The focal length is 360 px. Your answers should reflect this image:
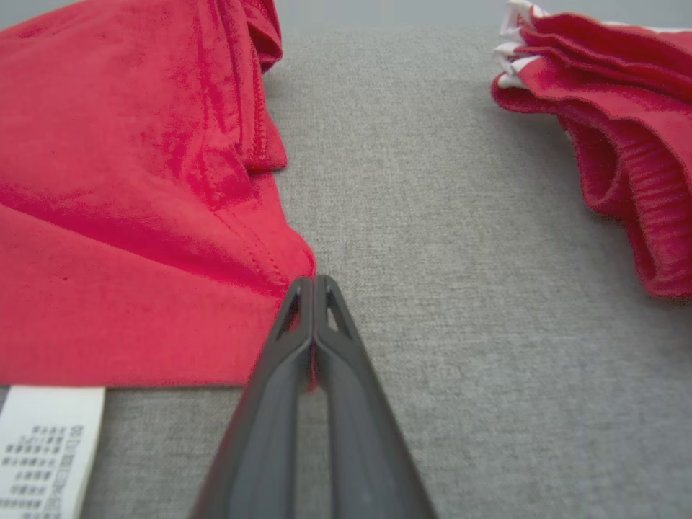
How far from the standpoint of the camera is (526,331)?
0.12m

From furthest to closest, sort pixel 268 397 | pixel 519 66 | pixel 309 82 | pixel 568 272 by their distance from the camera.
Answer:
pixel 309 82 → pixel 519 66 → pixel 568 272 → pixel 268 397

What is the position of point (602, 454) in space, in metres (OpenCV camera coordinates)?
(0.067, 0.051, 0.099)

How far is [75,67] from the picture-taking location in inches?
4.86

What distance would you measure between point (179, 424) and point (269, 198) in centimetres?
8.2

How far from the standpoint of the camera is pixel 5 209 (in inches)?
4.02

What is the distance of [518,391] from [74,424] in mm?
120

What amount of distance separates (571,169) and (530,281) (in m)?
0.07

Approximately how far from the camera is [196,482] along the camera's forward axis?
83mm

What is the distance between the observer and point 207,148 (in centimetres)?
13.0

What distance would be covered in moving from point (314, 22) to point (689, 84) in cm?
23.4

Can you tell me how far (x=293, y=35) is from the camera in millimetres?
242

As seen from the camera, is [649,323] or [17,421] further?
[649,323]

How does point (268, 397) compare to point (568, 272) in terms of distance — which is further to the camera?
point (568, 272)

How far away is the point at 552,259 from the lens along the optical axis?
0.13 meters

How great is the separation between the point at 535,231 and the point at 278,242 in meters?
0.10

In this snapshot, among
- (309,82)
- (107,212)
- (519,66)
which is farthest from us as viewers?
(309,82)

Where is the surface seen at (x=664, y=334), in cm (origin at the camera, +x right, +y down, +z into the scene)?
(10.0, 2.4, 12.1)

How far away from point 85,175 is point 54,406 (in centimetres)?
7.3

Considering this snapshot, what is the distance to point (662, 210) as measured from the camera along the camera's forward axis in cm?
11.0

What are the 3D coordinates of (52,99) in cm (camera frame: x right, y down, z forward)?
(-10.9, -6.0, 11.7)

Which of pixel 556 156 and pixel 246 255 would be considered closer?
pixel 246 255

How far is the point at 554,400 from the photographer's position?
105 millimetres
